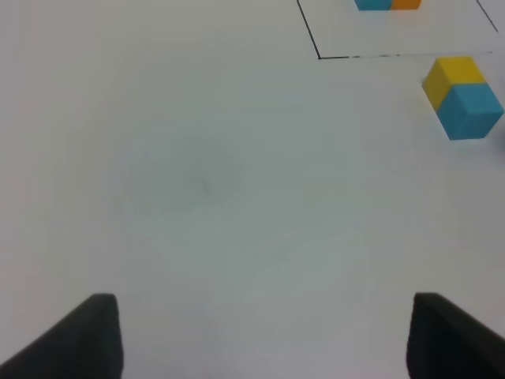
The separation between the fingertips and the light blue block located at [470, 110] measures three hundred ninety-eight millimetres.
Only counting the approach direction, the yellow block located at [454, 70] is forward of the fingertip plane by three hundred ninety-two millimetres.
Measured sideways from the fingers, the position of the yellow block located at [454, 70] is one hundred ninety-eight millimetres right.
